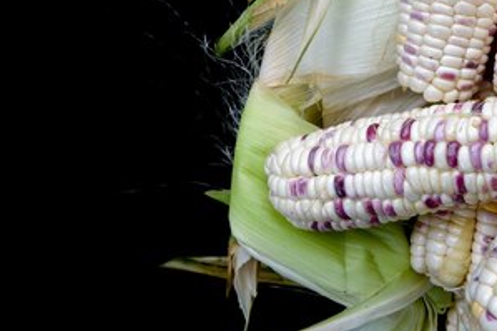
(1) the green leaf seen at x=291, y=243 how wide
(Unit: centimetres)
Solution: 6.8
(2) Say the depth of the green leaf seen at x=291, y=243. (Unit: centimetres)
Solution: 59.5
